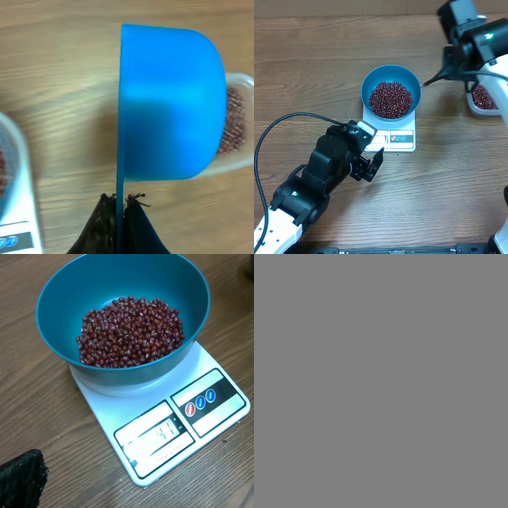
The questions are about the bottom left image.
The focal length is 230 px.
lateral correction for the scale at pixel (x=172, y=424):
Right.
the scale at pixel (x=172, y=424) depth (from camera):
25 centimeters.
